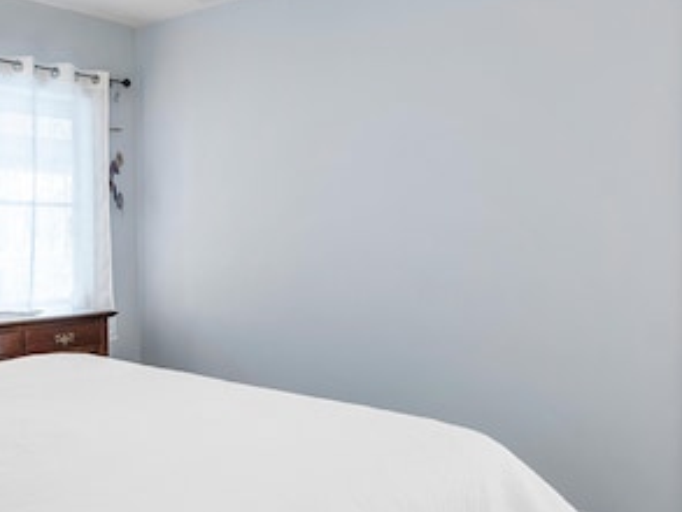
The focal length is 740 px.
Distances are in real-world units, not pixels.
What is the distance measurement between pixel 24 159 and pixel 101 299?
0.86m

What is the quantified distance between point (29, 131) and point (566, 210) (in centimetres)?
269

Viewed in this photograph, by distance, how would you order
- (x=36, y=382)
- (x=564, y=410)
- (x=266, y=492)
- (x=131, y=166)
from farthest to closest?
(x=131, y=166) → (x=564, y=410) → (x=36, y=382) → (x=266, y=492)

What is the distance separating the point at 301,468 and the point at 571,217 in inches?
64.9

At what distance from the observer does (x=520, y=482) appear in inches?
67.1

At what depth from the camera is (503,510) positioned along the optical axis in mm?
1635

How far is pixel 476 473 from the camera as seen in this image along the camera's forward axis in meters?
1.63

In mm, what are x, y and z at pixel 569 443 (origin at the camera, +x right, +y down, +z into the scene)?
(854, 702, 2797)

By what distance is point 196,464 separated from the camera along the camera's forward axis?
1566mm

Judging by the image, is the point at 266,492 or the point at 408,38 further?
the point at 408,38

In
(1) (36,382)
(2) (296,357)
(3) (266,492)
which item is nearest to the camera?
(3) (266,492)

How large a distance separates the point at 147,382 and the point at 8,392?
404 millimetres

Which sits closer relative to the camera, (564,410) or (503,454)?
(503,454)

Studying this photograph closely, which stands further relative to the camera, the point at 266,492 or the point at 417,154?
the point at 417,154

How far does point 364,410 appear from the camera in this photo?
2.02m

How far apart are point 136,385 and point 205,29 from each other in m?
2.36

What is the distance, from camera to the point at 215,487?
56.4 inches

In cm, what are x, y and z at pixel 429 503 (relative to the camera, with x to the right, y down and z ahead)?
(17, 49, 147)

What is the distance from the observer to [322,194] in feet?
11.6

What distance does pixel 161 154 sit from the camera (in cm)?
424

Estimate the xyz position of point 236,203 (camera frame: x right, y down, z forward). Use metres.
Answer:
(-0.55, -0.28, 3.89)

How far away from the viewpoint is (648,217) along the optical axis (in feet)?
8.52

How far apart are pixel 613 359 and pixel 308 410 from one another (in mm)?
1270
